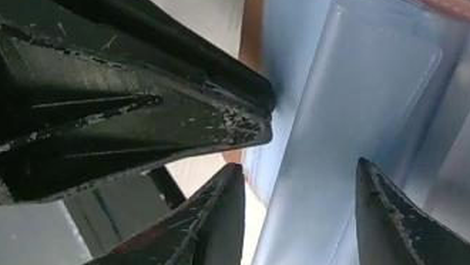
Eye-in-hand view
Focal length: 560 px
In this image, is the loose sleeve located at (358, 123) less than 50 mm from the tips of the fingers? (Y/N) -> Y
